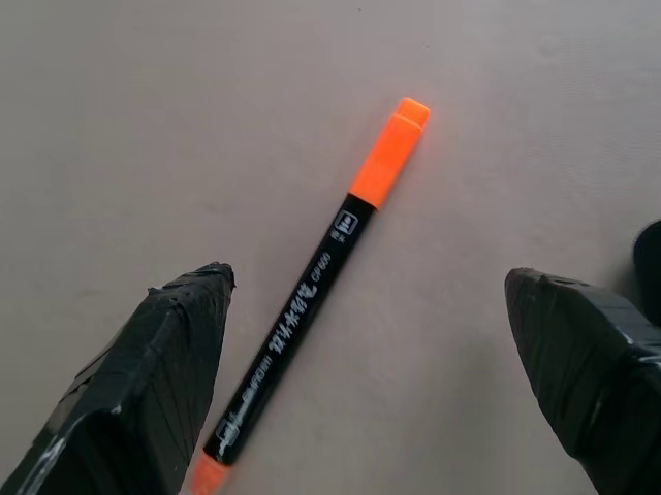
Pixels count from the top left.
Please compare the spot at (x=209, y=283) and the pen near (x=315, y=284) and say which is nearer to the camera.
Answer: The spot at (x=209, y=283) is closer.
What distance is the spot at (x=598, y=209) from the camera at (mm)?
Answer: 119 mm, roughly.
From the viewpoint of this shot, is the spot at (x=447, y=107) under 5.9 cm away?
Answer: Nope
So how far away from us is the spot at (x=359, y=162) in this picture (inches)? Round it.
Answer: Looks like 5 in.
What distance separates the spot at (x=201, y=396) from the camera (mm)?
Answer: Roughly 79 mm from the viewpoint.
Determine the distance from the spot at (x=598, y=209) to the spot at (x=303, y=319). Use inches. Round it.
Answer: 4 in
